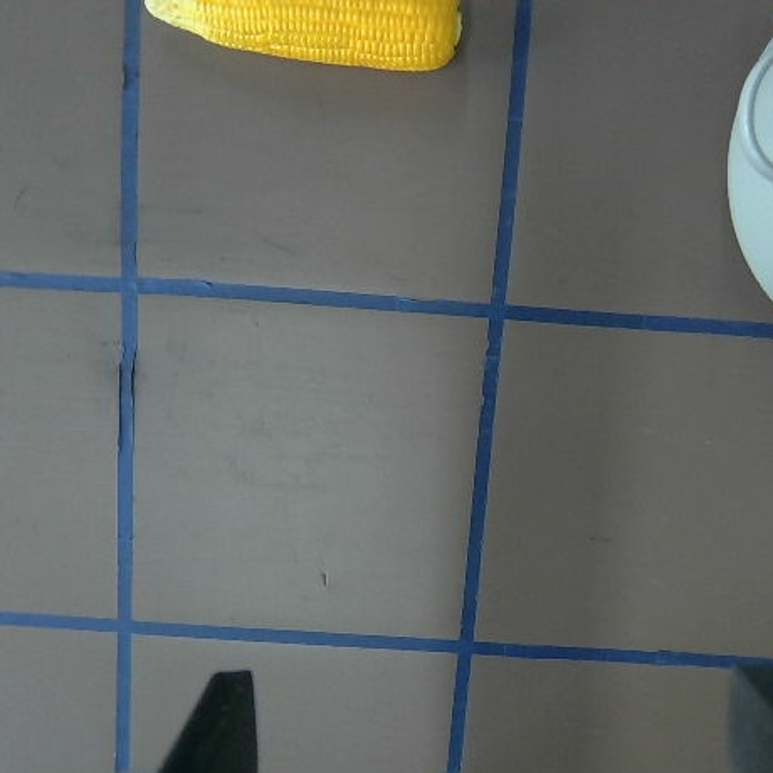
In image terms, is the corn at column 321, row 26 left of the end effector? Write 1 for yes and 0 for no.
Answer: 1
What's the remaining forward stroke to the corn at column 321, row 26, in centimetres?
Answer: Around 30.6 cm to go.
